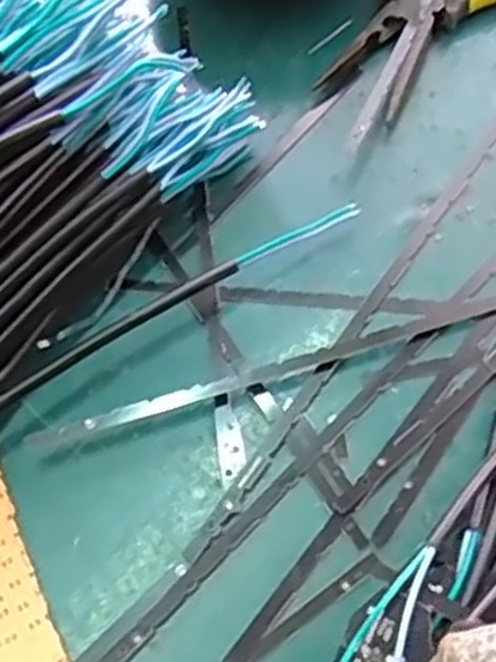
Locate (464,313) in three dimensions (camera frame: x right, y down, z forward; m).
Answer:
(0.076, -0.006, 0.292)

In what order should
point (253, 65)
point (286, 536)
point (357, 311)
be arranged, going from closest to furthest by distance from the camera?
point (286, 536) → point (357, 311) → point (253, 65)

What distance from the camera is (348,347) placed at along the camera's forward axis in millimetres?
287

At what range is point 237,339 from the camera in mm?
291

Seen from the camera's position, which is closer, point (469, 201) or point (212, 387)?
point (212, 387)

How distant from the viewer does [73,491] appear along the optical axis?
0.903 ft

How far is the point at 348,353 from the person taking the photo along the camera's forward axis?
287 millimetres

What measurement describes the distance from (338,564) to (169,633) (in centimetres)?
5.3

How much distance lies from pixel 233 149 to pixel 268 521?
143mm

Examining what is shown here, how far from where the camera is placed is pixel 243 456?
276mm

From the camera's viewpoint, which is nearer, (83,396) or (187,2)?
(83,396)

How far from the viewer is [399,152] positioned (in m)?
0.32

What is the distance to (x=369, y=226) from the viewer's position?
1.014 ft

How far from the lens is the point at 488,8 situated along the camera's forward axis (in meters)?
0.35

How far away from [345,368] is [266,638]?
0.09 metres

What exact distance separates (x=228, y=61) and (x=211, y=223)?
0.266 feet

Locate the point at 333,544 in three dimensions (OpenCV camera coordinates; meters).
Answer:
(0.026, 0.065, 0.264)

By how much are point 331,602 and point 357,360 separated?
0.256ft

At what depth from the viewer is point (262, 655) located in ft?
0.83

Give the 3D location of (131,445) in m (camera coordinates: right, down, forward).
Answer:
(-0.038, 0.037, 0.282)

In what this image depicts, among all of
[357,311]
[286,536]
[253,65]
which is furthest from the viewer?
[253,65]

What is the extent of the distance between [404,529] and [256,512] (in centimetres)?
4.6

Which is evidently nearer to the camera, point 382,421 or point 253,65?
point 382,421
